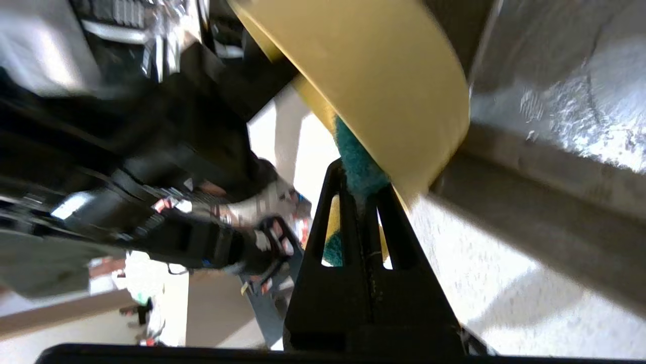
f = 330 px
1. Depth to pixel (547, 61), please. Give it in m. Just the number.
0.424
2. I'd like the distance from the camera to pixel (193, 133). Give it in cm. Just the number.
16.9
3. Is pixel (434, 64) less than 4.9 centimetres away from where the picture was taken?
no
